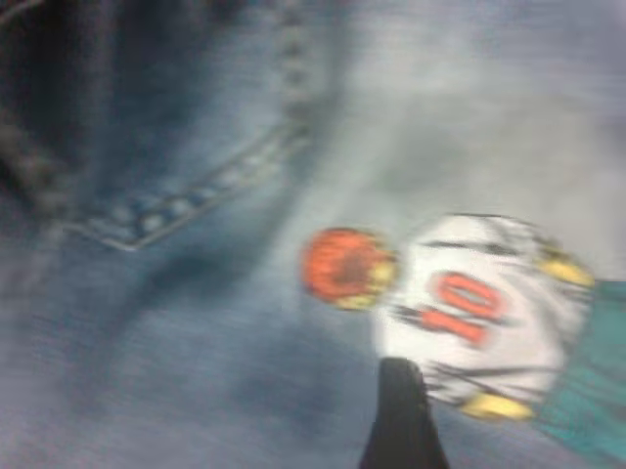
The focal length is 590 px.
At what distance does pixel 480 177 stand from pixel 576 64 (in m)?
0.055

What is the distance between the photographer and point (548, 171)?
0.233 m

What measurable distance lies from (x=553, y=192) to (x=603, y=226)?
0.024 meters

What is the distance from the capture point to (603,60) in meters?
0.231

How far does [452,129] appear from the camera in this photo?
235mm

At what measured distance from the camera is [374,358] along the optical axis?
0.236 m

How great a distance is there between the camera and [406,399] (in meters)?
0.104

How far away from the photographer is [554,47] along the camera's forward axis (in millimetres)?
229

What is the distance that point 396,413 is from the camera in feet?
0.327

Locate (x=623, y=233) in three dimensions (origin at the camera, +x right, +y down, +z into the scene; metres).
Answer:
(0.124, -0.003, 0.235)

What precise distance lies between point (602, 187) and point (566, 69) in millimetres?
47

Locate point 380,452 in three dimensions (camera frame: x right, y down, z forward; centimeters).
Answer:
(1.1, 3.2, 8.9)

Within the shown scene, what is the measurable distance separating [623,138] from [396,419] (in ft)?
0.602

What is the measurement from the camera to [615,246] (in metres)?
0.236

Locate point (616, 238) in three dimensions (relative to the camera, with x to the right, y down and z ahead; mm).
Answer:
(121, 0, 236)

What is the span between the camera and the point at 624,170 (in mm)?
233

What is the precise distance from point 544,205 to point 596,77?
5.3cm
